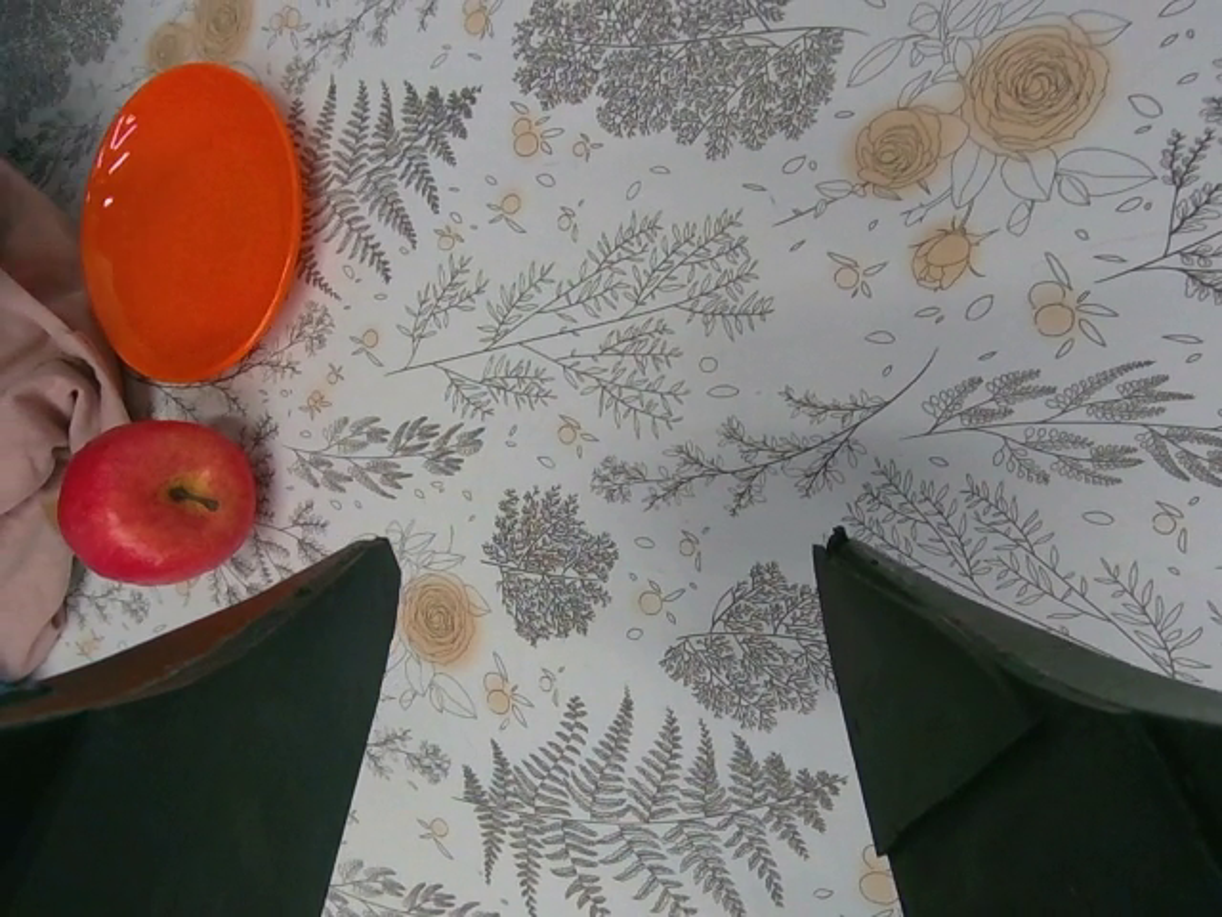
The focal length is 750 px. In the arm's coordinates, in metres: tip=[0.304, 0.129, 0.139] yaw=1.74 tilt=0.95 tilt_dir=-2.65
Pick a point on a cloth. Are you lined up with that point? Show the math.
Cloth: pixel (62, 390)
Where the gripper would land if lowered vertically: (750, 519)
Offset right in the picture ≈ -0.325 m
Offset up in the picture ≈ 0.055 m
Picture right, in the arm's axes = (cos(yaw), sin(yaw)) = (cos(1.74), sin(1.74)) = (-0.168, 0.986)
Picture up, in the arm's axes = (-sin(yaw), cos(yaw)) = (-0.986, -0.168)
Move = offset right · picture right + offset up · picture up = -0.325 · (-0.168, 0.986) + 0.055 · (-0.986, -0.168) = (0.000, -0.330) m
Target = tip + move = (0.304, 0.129) + (0.000, -0.330) = (0.304, -0.201) m
Length of the move = √(0.000² + (-0.330)²) = 0.330 m
Lined up (within 0.02 m)? 0.330 ≥ 0.02, so no
